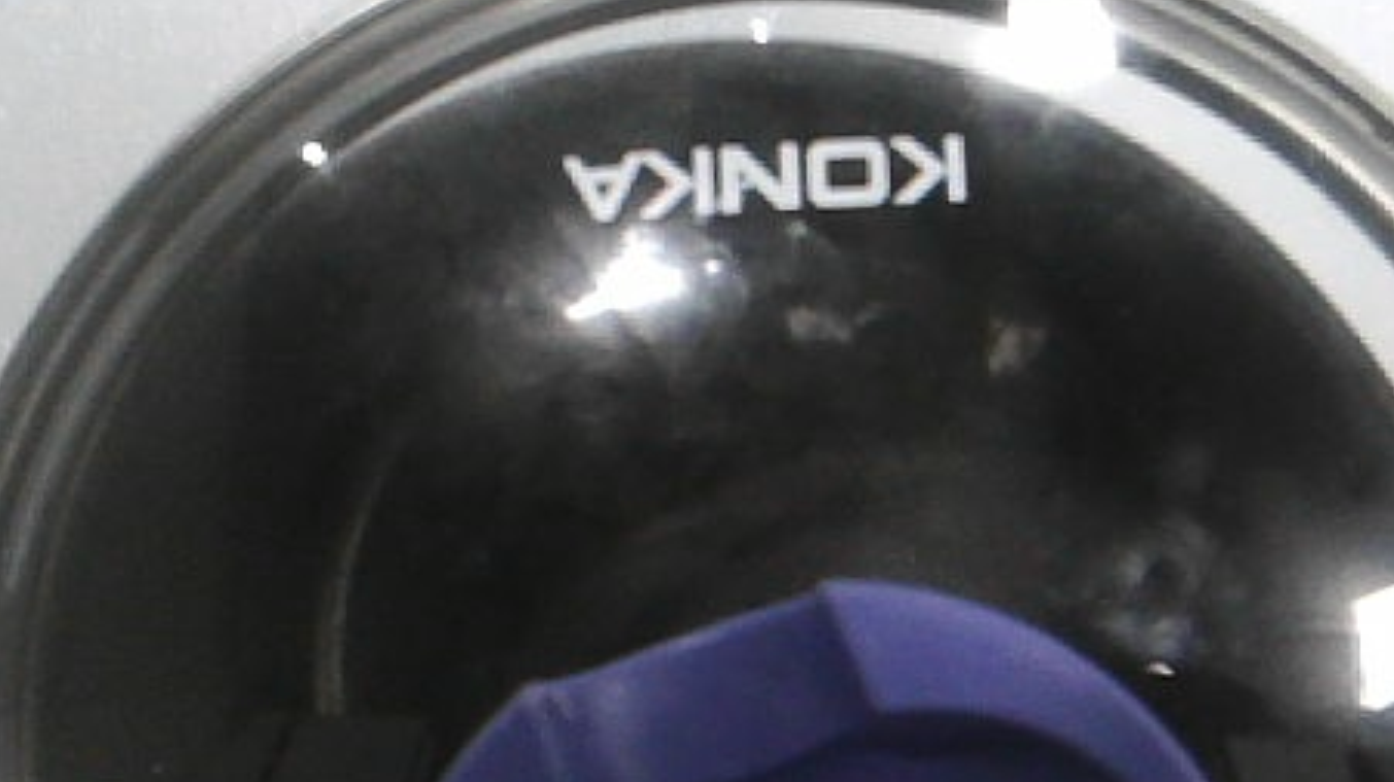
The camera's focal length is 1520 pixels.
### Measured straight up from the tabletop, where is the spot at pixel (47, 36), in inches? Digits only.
0.0

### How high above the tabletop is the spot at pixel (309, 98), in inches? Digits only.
2.8

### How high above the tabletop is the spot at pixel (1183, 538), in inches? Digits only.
3.2

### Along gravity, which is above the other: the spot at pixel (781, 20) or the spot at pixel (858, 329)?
spot at pixel (858, 329)

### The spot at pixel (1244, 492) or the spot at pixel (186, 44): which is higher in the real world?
spot at pixel (1244, 492)

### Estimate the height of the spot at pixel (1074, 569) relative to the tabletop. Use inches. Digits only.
3.3

